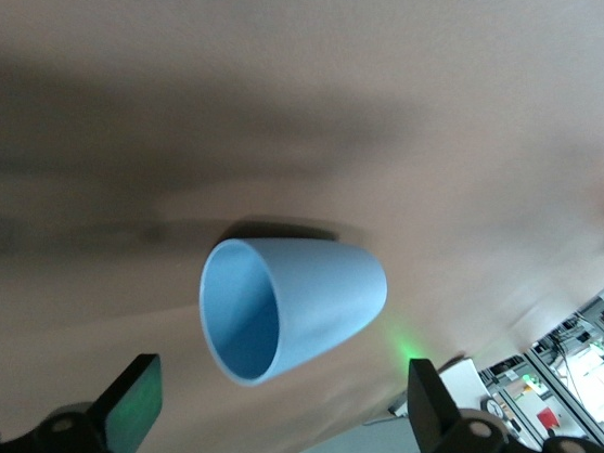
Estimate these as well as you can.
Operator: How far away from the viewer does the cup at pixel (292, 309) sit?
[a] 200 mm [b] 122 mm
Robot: [a] 200 mm
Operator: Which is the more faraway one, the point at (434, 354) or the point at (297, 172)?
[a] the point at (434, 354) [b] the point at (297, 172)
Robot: [a] the point at (434, 354)
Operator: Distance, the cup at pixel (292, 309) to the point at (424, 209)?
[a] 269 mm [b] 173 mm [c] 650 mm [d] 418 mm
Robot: [b] 173 mm
